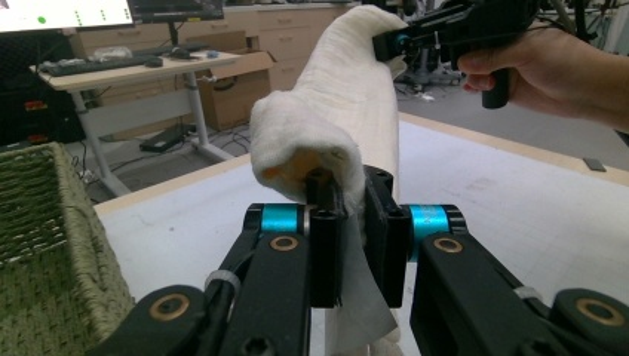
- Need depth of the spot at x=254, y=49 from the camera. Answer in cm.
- Roughly 275.4 cm.
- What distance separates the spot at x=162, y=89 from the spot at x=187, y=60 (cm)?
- About 74.9 cm, straight-line.
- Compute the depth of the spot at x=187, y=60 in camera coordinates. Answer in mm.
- Looks like 1555 mm.
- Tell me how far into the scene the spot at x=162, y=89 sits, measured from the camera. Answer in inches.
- 85.7 in or so.
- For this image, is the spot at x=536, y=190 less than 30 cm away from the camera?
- no
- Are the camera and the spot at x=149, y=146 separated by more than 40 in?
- yes
